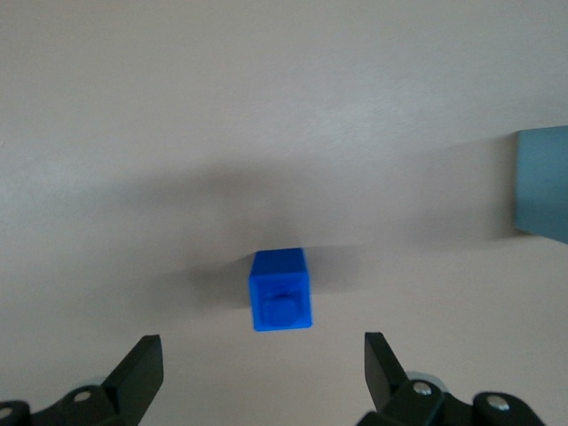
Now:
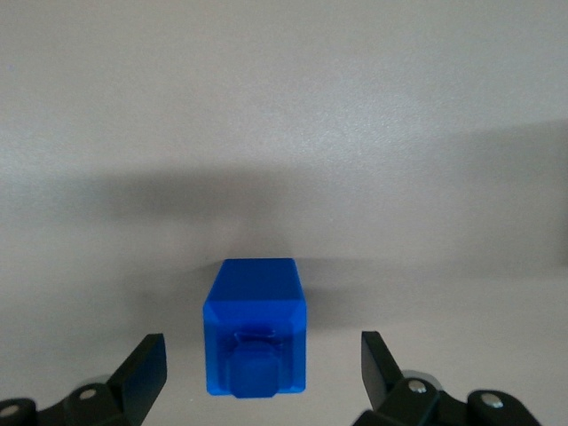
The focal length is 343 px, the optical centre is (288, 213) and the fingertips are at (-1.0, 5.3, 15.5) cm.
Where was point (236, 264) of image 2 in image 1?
[264, 253]
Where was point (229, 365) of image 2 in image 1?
[266, 310]
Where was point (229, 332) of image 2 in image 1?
[265, 293]
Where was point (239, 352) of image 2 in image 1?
[271, 302]
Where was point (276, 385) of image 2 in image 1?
[293, 319]
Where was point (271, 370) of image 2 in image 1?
[290, 310]
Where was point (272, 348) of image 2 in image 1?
[290, 299]
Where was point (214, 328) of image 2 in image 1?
[256, 291]
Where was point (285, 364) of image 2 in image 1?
[298, 307]
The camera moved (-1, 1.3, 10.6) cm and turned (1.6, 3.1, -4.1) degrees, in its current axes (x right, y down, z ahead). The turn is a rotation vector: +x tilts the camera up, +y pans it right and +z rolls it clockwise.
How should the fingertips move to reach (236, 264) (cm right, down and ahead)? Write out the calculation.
Same point in image 1: (264, 253)
Lens distortion: small
Corrected for the turn = (264, 253) rotated by (-1.6, -3.1, 4.1) degrees = (242, 260)
Disparity in x = 242 − 236 = 6 px, too small to triangulate
Estimated depth ≈ 20.8 cm
Right of the camera = (x − centre x) × depth ÷ focal length = (236 − 288) × 20.8 ÷ 343 = -3.2 cm
Down from the camera = (y − centre y) × depth ÷ focal length = (264 − 213) × 20.8 ÷ 343 = 3.1 cm
Offset = (right, down, depth) − fingertips = (-3.2, 3.1, 20.8) − (-1.0, 5.3, 15.5) = (-2.2, -2.2, 5.3) cm
If I closed now, would that point be between the fingertips? no
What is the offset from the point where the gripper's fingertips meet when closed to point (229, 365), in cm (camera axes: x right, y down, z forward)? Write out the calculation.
Same point in image 1: (266, 310)
Lens distortion: small
Corrected for the turn = (266, 310) rotated by (-1.6, -3.1, 4.1) degrees = (240, 318)
Disparity in y = 318 − 365 = -47 px
Pixels from centre = 318 − 213 = 105 px
Depth = (focal length × move down − pixels from centre × move ahead) ÷ disparity = (343 × 1.3 − 105 × 10.6) ÷ (-47) = (445.9 − 1113) ÷ (-47) = -667.1 ÷ (-47) = 14.2 cm
Right of the camera = (x − centre x) × depth ÷ focal length = (229 − 288) × 14.2 ÷ 343 = -2.4 cm
Down from the camera = (y − centre y) × depth ÷ focal length = (365 − 213) × 14.2 ÷ 343 = 6.3 cm
Offset = (right, down, depth) − fingertips = (-2.4, 6.3, 14.2) − (-1.0, 5.3, 15.5) = (-1.4, 1.0, -1.3) cm
If I closed now, would that point be between the fingertips? yes
